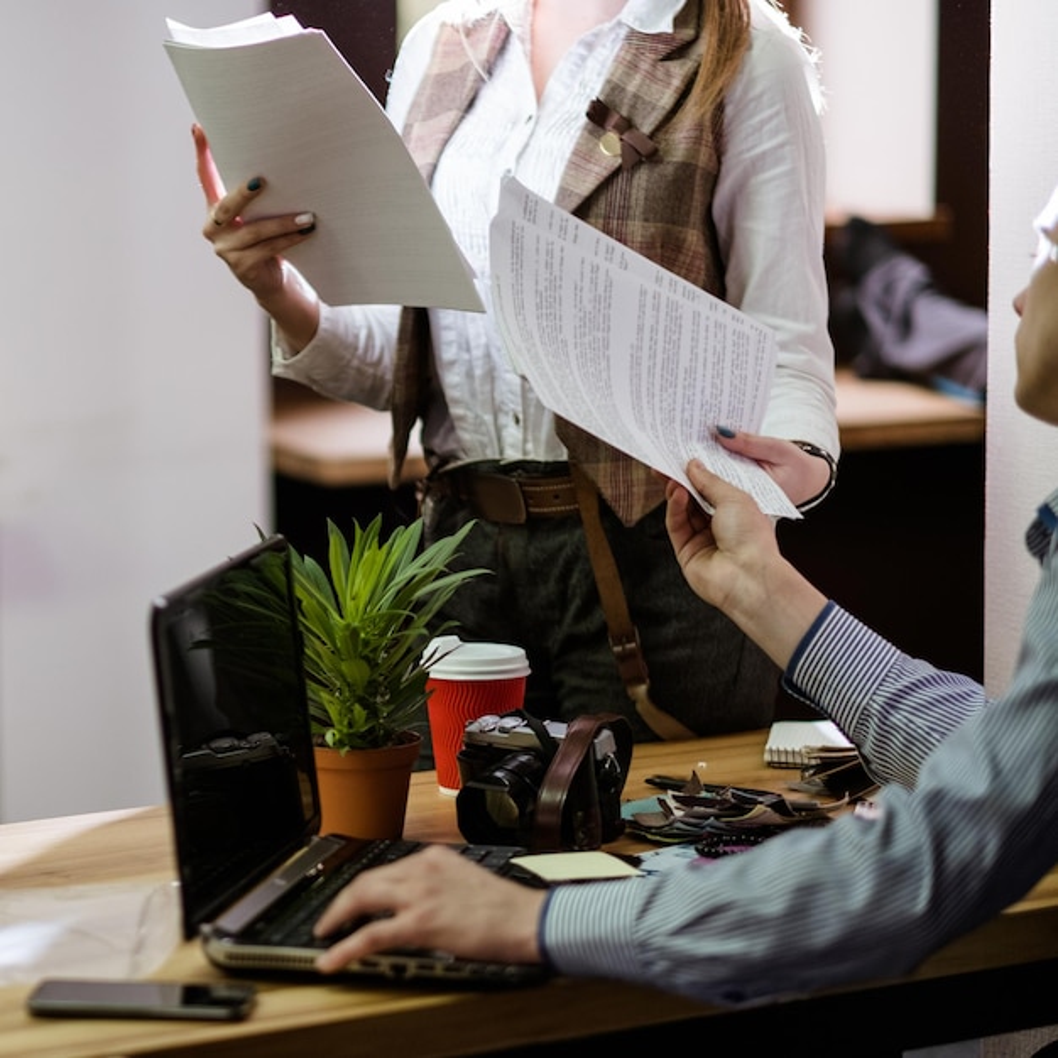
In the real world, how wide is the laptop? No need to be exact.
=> ~1 foot
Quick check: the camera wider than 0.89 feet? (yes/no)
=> No
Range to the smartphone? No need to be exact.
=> ~5 feet
